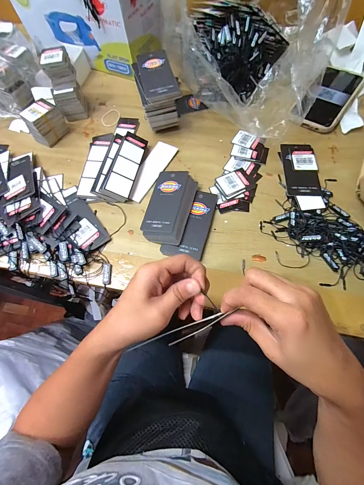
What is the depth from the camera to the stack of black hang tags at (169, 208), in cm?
35.2
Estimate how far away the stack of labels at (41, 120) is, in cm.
41.4
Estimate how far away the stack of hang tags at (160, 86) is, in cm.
40.9
